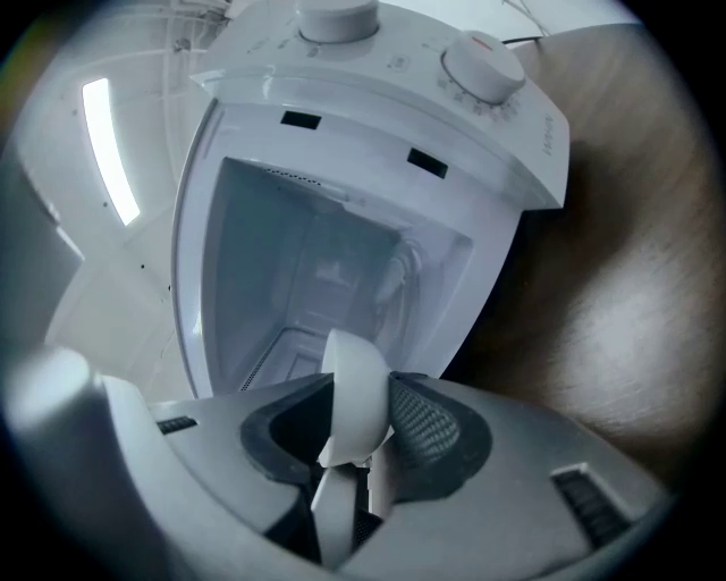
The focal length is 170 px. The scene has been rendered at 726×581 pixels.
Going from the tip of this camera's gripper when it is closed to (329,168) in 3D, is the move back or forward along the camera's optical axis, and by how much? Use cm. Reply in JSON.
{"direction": "back", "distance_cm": 2.5}

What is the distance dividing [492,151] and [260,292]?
269 millimetres

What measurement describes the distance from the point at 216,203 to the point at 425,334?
174mm

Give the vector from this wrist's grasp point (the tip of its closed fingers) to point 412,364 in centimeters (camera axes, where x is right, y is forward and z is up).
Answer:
(4.5, 2.2, -0.9)

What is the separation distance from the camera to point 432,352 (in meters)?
0.121

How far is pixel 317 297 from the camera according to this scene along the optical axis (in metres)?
0.379

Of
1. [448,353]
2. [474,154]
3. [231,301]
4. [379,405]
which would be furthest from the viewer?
[231,301]

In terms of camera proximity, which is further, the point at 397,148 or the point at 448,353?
the point at 448,353

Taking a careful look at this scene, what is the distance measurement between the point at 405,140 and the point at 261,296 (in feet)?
0.786

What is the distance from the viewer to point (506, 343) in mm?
99

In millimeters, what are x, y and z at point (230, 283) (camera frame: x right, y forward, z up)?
(-124, 135, 4)

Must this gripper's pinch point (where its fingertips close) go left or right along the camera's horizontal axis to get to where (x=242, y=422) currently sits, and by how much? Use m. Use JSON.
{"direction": "left", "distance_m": 0.036}

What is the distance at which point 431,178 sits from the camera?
0.083 meters

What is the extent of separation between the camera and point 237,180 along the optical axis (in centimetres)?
9.2

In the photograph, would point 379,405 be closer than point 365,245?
Yes

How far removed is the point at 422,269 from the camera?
16.0 centimetres

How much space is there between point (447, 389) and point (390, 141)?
0.132m

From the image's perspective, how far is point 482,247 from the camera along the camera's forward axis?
0.313ft

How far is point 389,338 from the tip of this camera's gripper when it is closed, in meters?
0.078

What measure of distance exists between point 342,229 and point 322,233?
0.040 m

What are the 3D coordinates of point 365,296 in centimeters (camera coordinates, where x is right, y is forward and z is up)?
(0.3, 38.2, -2.1)

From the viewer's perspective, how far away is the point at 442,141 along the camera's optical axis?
0.068m

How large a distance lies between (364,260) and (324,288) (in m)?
0.108

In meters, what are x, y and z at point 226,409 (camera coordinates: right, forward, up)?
(-0.054, 0.047, -0.047)

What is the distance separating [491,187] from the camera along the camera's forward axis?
0.266ft

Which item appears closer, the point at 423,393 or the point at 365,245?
the point at 423,393

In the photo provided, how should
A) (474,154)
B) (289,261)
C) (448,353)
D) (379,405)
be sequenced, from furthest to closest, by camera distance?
(289,261) → (448,353) → (379,405) → (474,154)
